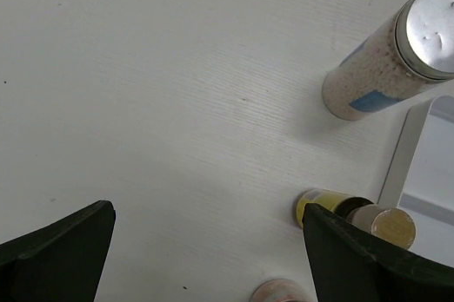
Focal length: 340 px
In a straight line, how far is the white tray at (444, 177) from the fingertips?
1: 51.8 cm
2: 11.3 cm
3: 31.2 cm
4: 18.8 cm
3

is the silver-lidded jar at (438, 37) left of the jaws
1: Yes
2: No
2

